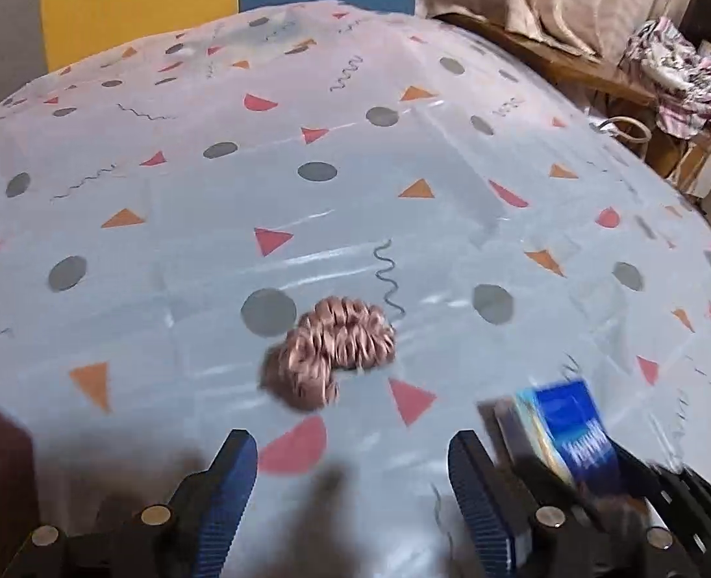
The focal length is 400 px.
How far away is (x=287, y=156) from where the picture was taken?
12.65 inches

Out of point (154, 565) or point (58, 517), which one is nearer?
point (154, 565)

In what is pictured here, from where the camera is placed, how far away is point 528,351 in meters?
0.23

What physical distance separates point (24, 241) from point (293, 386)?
0.25 metres

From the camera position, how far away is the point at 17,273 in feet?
0.69

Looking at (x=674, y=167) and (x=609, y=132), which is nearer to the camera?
(x=609, y=132)

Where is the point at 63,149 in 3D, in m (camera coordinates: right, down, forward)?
(-0.301, -0.155, 0.317)

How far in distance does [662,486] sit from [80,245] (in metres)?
0.39

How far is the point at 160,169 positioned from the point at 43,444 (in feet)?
0.78

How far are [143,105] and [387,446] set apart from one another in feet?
1.44

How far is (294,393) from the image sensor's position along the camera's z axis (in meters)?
0.19

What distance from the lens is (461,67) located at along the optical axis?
0.42 metres

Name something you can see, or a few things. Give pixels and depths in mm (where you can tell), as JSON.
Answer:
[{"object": "tissue pack", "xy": [575, 435], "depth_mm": 171}, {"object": "pink satin scrunchie", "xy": [334, 351], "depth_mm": 189}, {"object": "cluttered side table", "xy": [678, 71]}]

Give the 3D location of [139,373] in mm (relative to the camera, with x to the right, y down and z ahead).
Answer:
(-113, 42, 183)

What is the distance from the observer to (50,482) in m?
0.14

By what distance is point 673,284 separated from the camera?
0.30 meters

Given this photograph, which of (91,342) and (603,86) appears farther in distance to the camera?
(603,86)

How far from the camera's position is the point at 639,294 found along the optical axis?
283 millimetres
